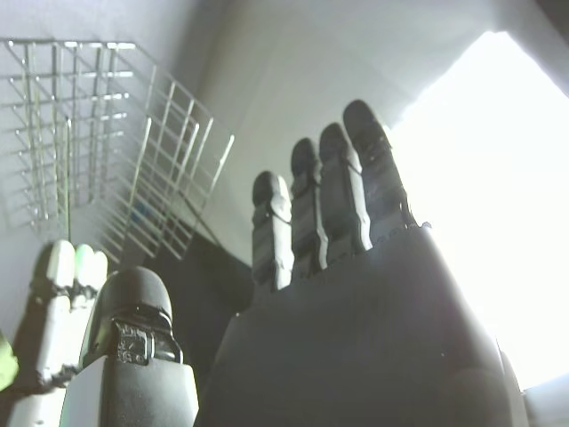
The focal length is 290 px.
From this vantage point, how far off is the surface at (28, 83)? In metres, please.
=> 0.250 metres, roughly.
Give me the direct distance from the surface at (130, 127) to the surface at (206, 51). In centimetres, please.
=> My estimate is 14.8 centimetres.
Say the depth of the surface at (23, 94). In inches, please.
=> About 10.0 inches from the camera.
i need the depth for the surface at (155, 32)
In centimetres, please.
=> The depth is 31.3 centimetres.
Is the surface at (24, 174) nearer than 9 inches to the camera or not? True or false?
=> False.
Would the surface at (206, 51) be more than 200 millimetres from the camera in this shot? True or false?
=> True.
